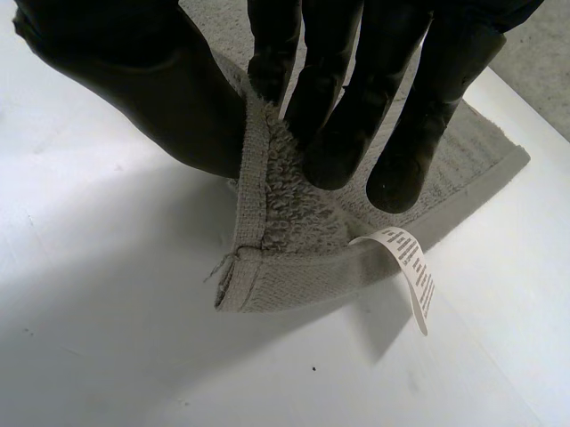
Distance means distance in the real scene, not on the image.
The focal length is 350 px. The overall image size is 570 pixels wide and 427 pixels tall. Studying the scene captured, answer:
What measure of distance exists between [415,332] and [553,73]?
599mm

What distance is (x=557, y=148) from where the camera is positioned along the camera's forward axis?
485mm

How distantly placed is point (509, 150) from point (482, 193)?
0.421 ft

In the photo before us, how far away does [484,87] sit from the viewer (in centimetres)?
51.8

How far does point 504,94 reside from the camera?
1.784 feet

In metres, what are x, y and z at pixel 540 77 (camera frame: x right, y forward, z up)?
(0.419, 0.563, 0.215)

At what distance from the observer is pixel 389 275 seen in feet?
0.58

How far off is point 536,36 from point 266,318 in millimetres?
667

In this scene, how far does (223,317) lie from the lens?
131 mm

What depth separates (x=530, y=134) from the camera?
1.533 feet

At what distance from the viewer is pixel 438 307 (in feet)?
0.59

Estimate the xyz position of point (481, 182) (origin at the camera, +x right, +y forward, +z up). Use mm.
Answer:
(168, 294, 23)

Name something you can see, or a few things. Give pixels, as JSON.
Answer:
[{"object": "white care label", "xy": [411, 268]}]

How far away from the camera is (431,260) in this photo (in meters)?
0.20
